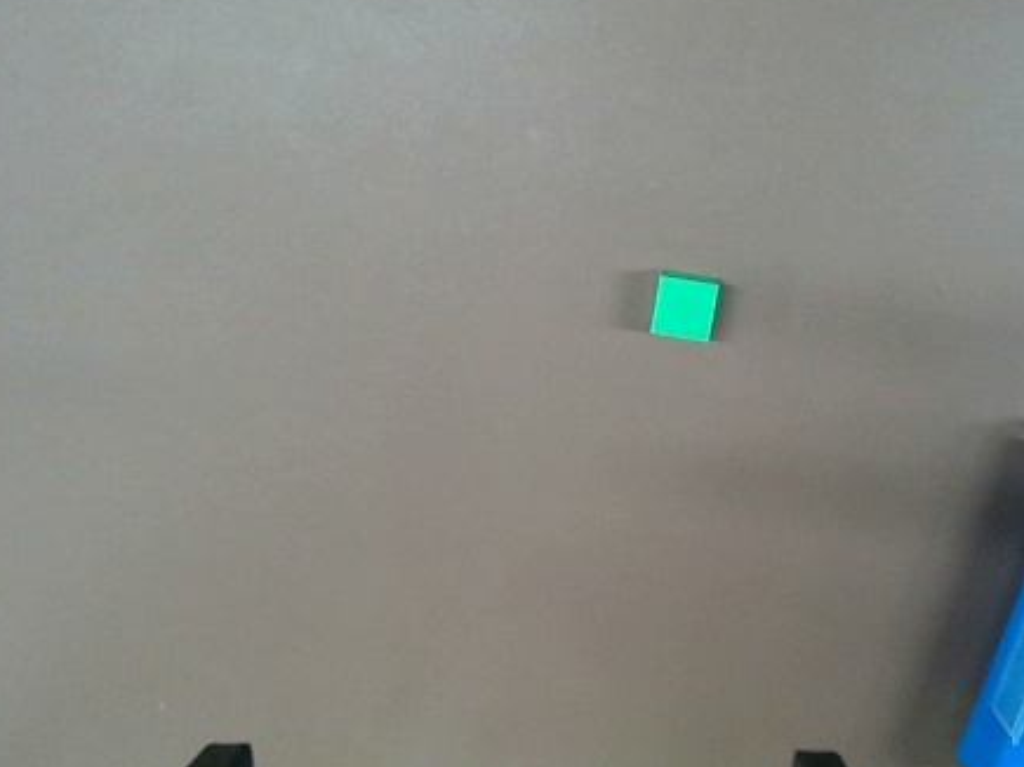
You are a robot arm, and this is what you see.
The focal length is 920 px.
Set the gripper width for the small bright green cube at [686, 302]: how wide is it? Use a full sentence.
The small bright green cube at [686, 302] is approximately 36 millimeters in width.

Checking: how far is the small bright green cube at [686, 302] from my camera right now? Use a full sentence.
The small bright green cube at [686, 302] is at a depth of 539 millimeters.

